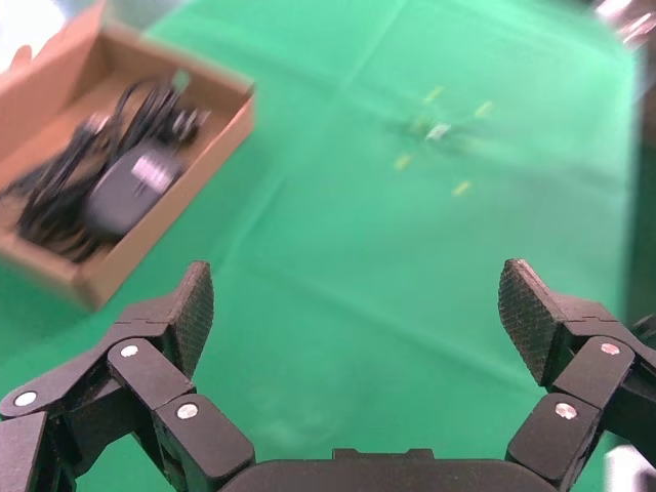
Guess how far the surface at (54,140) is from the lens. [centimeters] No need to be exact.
Close to 44 cm.

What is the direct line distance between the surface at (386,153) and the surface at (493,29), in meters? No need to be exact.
Around 0.32 m.

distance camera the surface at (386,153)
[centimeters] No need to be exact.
Its depth is about 49 cm.

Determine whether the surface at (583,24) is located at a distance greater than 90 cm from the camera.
no

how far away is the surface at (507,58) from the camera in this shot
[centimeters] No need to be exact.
Looks like 61 cm.

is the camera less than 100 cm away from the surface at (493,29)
yes

